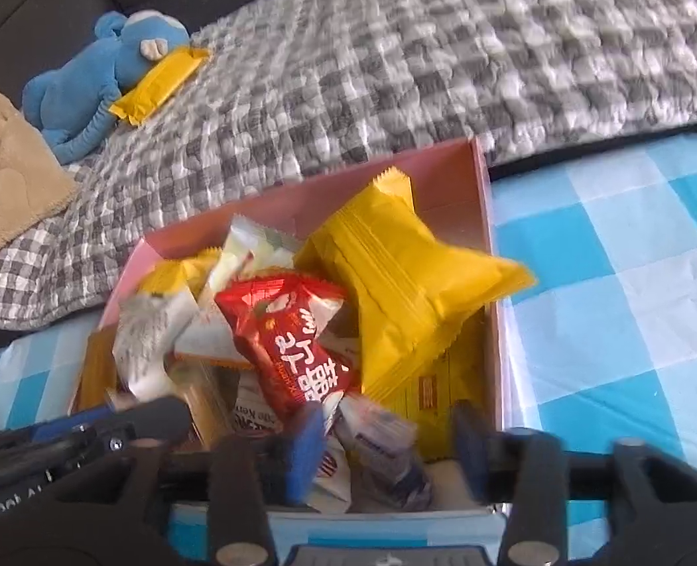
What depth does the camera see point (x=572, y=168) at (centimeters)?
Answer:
about 27.3 centimeters
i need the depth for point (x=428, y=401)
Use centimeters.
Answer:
about 19.1 centimeters
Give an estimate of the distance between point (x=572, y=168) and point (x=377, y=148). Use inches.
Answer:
about 4.8 inches
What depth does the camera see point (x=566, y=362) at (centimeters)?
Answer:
about 20.0 centimeters
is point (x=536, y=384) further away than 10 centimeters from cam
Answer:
yes
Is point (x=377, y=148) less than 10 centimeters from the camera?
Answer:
no
